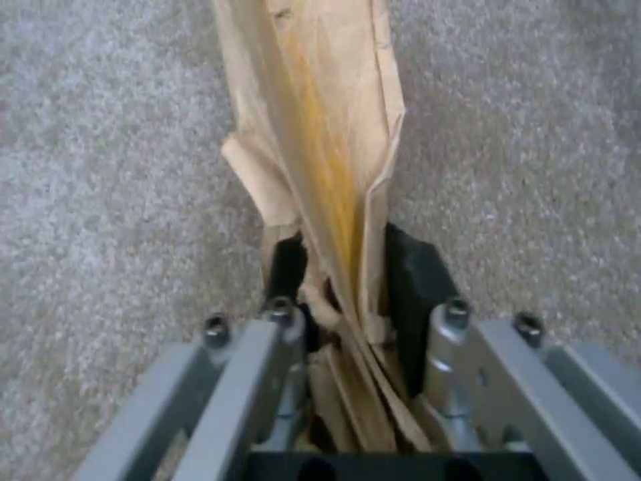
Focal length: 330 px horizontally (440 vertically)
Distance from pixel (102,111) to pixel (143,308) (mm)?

98 mm.

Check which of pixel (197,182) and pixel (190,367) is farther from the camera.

Pixel (197,182).

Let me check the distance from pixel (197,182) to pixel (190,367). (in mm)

104 mm.

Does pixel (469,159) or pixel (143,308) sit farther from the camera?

Pixel (469,159).

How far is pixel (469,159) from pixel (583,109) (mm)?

71 mm.

